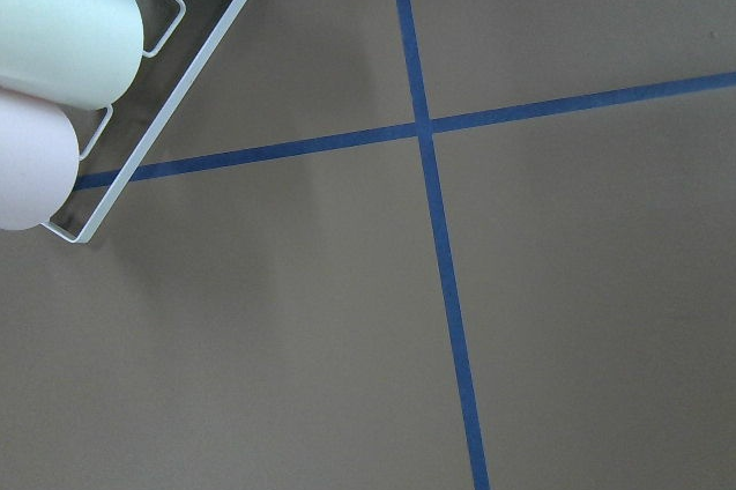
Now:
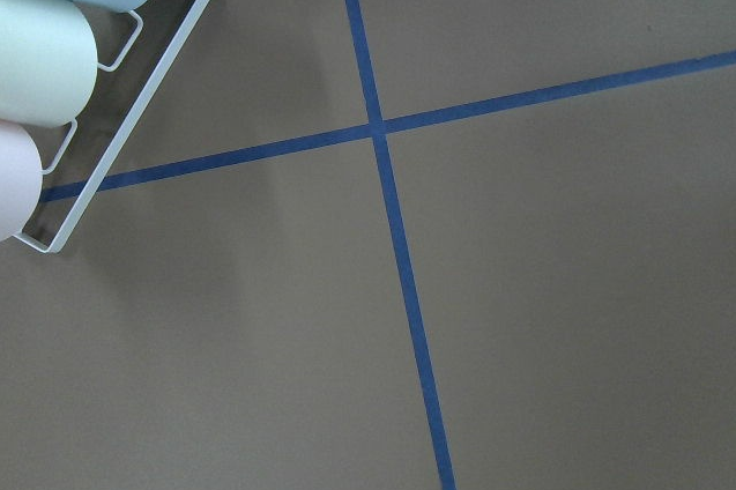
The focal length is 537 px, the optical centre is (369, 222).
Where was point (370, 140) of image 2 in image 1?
[416, 139]
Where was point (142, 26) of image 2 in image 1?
[185, 11]
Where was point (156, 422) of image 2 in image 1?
[179, 425]
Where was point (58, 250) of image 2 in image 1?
[86, 240]
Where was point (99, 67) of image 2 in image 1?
[138, 53]
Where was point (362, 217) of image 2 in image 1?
[404, 220]
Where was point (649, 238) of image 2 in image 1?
[707, 254]
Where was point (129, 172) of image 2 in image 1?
[164, 163]
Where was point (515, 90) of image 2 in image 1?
[570, 93]
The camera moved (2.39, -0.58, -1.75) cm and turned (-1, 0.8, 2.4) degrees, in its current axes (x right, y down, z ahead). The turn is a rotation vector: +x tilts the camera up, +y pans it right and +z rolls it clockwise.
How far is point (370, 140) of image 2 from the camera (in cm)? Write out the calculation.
In image 1: (416, 139)
Lens distortion: small
Corrected for the turn = (416, 139) rotated by (1, -0.8, -2.4) degrees = (405, 128)
Disparity in x = 405 - 370 = 35 px
Pixels from centre = 405 - 369 = 36 px
Depth = (focal length · move right - pixels from centre · move ahead) / disparity = (537 · 2.39 - 36 · (-1.75)) / 35 = (1283.43 - (-63)) / 35 = 1346.43 / 35 = 38.5 cm
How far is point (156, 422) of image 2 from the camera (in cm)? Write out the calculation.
In image 1: (179, 425)
Lens distortion: small
Corrected for the turn = (179, 425) rotated by (1, -0.8, -2.4) degrees = (180, 423)
Disparity in x = 180 - 156 = 24 px
Pixels from centre = 180 - 369 = -189 px
Depth = (focal length · move right - pixels from centre · move ahead) / disparity = (537 · 2.39 - (-189) · (-1.75)) / 24 = (1283.43 - 330.75) / 24 = 952.68 / 24 = 39.7 cm
